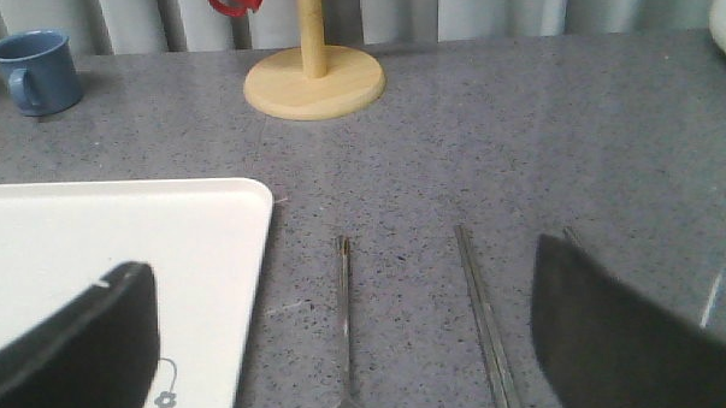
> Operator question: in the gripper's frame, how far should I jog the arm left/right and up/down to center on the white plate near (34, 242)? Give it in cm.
22.8 cm to the left; 15.6 cm down.
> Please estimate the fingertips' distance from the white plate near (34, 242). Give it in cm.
39.8 cm.
